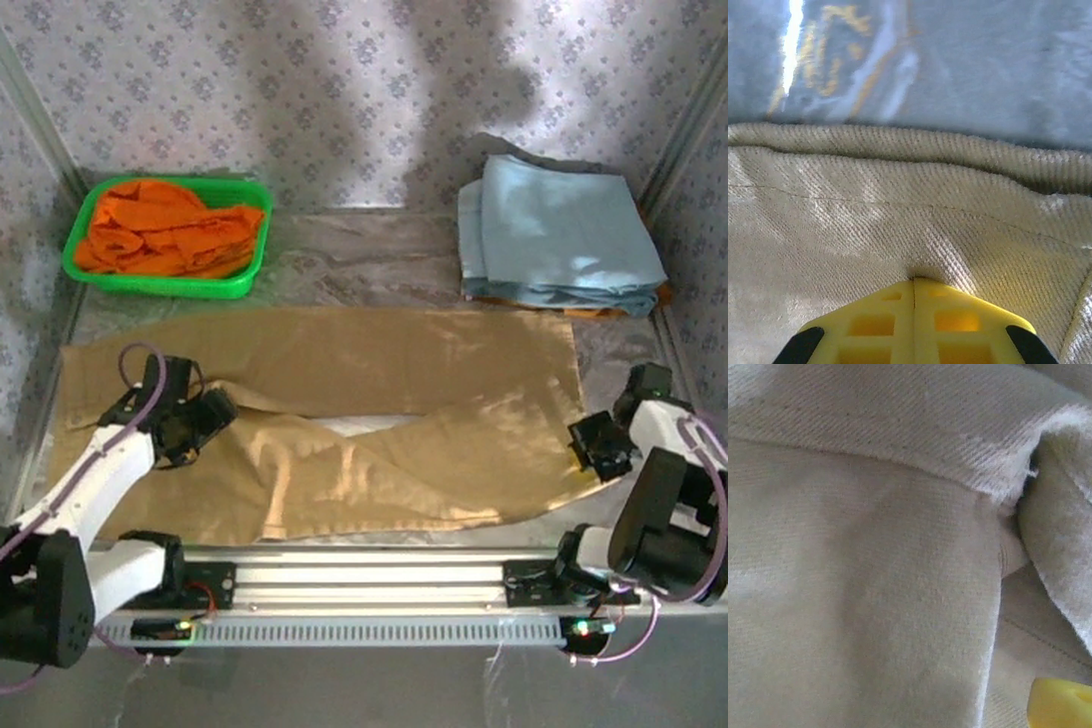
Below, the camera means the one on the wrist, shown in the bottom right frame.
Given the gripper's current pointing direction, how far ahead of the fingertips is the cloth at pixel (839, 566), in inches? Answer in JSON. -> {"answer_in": 1.1}
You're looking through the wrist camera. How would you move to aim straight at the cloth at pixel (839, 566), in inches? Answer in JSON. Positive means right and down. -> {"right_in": -0.3, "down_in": -0.9}
